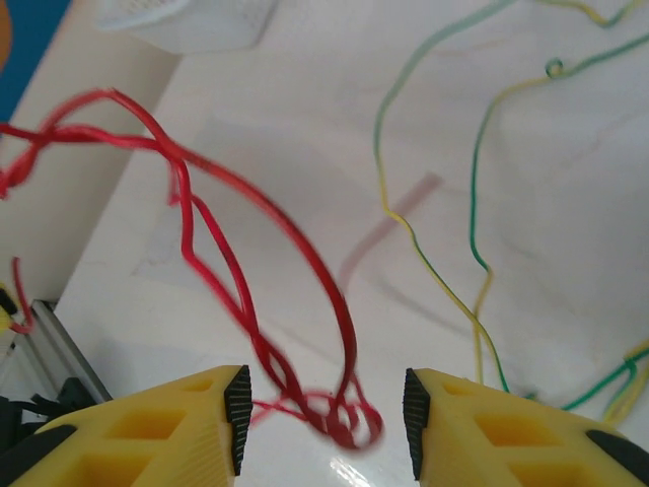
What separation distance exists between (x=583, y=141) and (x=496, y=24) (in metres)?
0.120

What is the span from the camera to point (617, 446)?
6.0 centimetres

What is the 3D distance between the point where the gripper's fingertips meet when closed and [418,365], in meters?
0.167

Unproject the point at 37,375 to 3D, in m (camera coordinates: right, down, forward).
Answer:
(-0.376, 0.175, 0.520)

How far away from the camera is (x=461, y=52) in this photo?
0.300m

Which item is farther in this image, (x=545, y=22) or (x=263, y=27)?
(x=263, y=27)

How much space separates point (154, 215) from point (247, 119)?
0.166 meters

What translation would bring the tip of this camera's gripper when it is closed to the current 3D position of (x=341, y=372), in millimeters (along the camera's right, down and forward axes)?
(12, 55, 180)

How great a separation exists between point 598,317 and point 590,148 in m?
0.097

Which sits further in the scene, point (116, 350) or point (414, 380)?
point (116, 350)

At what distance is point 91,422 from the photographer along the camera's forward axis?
6.6 cm

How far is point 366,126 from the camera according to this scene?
33.1cm

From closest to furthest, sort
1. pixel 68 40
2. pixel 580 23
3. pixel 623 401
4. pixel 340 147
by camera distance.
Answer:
pixel 623 401 → pixel 580 23 → pixel 340 147 → pixel 68 40

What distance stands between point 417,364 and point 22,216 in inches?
23.12

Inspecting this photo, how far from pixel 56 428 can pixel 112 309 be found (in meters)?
0.457

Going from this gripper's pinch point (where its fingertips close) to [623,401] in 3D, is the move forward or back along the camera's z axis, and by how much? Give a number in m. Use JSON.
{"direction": "forward", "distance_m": 0.091}

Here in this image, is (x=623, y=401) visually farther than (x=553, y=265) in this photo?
No

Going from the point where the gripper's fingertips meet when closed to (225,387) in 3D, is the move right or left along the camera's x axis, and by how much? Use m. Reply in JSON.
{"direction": "left", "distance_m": 0.020}

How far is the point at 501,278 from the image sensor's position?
23.4 cm

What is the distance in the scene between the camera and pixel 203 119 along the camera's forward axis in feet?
1.594

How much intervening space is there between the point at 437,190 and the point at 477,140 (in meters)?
0.042

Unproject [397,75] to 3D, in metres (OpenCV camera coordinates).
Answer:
(0.062, -0.139, 0.330)

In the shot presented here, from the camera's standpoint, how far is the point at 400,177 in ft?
0.974

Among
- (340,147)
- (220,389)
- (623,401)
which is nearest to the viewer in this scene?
(220,389)

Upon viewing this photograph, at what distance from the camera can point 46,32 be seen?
20.59 inches

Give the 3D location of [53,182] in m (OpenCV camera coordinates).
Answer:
(-0.392, -0.089, 0.574)

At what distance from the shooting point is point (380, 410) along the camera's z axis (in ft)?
0.819
